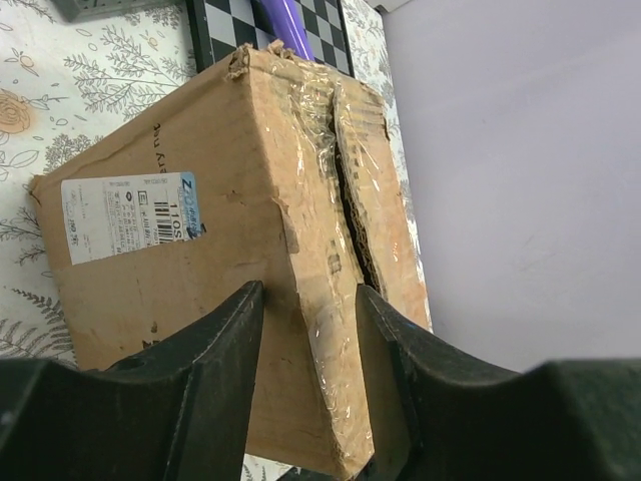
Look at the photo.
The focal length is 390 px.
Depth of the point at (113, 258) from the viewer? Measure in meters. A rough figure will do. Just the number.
0.21
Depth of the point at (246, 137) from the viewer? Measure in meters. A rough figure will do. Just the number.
0.13
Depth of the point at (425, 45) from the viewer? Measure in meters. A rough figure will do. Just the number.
0.82
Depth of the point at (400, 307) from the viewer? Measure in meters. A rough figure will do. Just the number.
0.19
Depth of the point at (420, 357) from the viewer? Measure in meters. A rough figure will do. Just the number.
0.08
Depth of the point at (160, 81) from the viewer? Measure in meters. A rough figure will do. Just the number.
0.36
